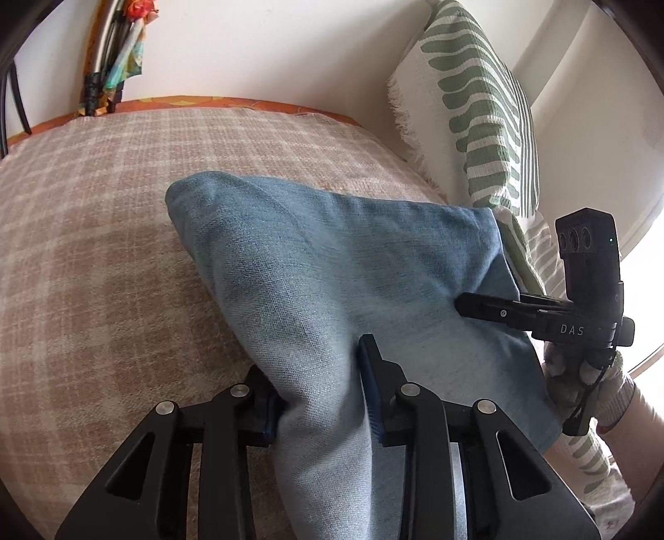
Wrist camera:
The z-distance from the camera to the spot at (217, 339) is 12 centimeters.
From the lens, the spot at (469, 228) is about 19 centimeters away.
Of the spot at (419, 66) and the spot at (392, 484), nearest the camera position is the spot at (392, 484).
